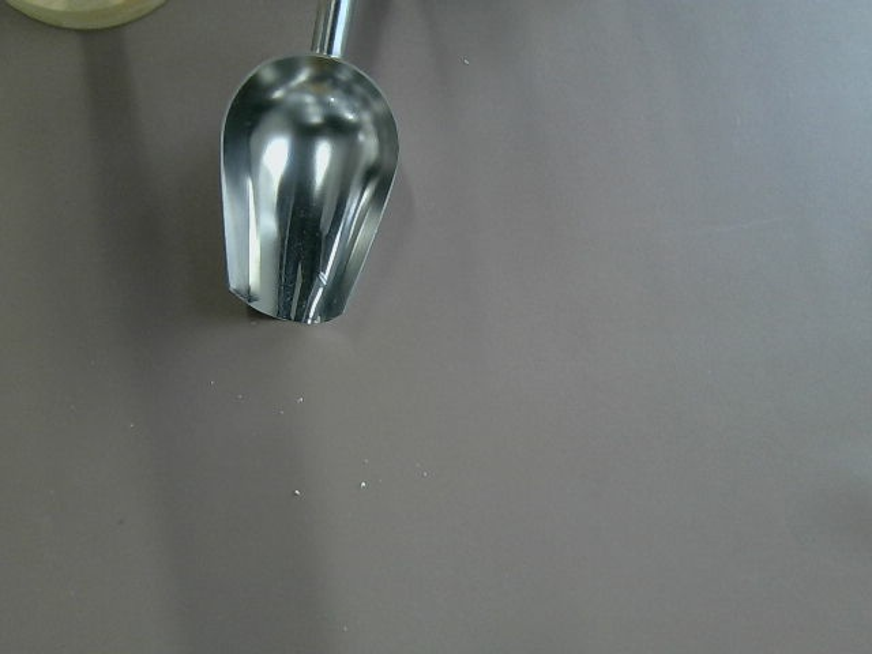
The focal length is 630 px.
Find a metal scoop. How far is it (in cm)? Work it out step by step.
Pixel: (309, 146)
Opposite edges: (310, 55), (310, 322)
Apparent size = 322 − 55 = 267 px
Real size ≈ 14.5 cm
Distance = focal length × real size ÷ apparent size = 630 × 14.5 ÷ 267 = 34.2 cm
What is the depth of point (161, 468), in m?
0.379
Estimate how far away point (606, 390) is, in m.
0.386
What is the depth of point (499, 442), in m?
0.384
